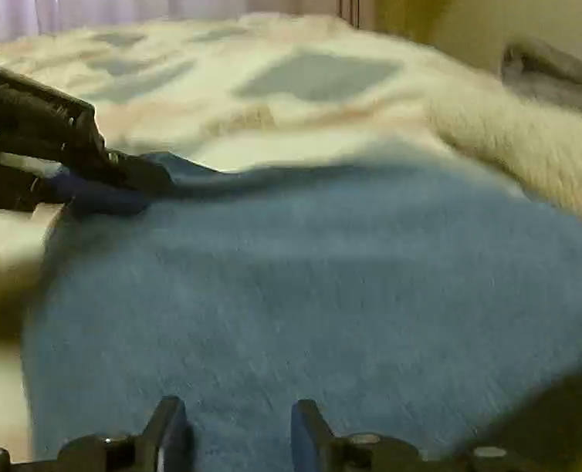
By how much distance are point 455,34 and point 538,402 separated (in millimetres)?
2215

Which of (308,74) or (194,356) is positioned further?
(308,74)

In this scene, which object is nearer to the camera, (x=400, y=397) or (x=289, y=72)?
(x=400, y=397)

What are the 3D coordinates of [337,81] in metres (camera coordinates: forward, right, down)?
(0.684, 0.058, -0.189)

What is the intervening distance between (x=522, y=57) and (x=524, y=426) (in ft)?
1.357

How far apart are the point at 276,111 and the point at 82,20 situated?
1530 millimetres

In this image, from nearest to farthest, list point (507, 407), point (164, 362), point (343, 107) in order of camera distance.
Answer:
point (507, 407) < point (164, 362) < point (343, 107)

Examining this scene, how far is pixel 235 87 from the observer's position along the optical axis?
0.684 meters

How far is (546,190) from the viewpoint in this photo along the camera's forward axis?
0.437 metres

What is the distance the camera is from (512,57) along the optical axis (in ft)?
1.597

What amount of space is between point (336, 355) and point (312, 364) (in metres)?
0.012

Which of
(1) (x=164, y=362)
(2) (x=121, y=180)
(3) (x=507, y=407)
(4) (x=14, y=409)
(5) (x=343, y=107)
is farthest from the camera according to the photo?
(5) (x=343, y=107)

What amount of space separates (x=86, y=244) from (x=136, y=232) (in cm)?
2.6

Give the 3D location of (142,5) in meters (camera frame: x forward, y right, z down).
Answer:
(1.882, -0.511, -0.825)

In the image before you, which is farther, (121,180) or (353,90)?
(353,90)

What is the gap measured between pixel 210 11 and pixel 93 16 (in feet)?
1.372

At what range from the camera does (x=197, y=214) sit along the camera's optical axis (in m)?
0.285

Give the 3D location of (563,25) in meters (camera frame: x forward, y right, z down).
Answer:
(1.583, 0.862, -0.669)

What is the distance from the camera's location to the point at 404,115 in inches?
24.60

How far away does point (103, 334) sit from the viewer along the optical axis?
19.8 cm

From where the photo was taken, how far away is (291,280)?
0.226 meters

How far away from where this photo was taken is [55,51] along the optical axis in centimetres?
106.0

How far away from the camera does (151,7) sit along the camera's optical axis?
1894mm
